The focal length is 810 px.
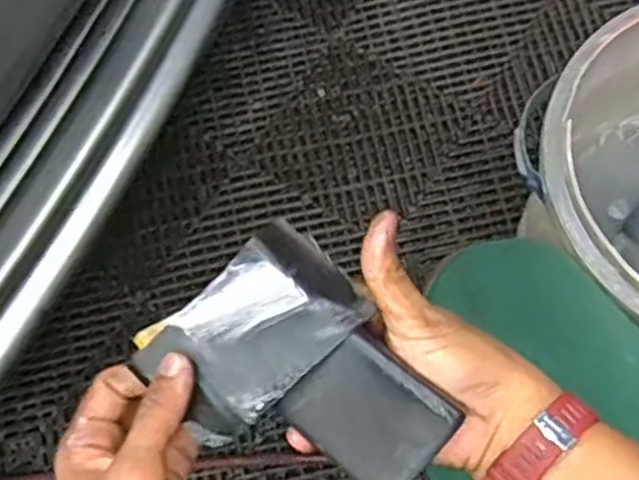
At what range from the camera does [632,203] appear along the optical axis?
801 millimetres

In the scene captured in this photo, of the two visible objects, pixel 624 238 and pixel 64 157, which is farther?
pixel 624 238

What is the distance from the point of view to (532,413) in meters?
0.404

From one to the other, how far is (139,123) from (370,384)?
13.03 inches

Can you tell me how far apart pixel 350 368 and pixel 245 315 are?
61 mm

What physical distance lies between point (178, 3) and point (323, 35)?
0.415m

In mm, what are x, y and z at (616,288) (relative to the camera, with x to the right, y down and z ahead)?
(215, 35, 578)

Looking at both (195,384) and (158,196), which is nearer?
(195,384)

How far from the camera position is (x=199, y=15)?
656 mm

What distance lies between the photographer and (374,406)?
16.07 inches

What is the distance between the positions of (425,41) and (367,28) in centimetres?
7.5

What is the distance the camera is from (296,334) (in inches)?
16.24

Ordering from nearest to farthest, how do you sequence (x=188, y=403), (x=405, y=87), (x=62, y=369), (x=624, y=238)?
(x=188, y=403) < (x=624, y=238) < (x=62, y=369) < (x=405, y=87)

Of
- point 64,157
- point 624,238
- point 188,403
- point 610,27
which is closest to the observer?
point 188,403

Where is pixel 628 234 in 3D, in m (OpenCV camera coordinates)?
(0.304, -0.005, 0.785)

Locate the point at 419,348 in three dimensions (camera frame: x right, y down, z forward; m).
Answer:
(0.050, 0.055, 0.405)

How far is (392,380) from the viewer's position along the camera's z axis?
407mm

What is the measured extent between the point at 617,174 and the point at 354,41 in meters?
0.380

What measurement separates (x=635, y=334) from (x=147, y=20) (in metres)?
0.415

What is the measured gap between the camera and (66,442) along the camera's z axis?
40.9 centimetres

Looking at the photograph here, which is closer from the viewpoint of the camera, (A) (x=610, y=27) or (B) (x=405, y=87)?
(A) (x=610, y=27)

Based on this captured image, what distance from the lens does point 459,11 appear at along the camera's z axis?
1.015 m

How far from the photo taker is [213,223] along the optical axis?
93.7 centimetres
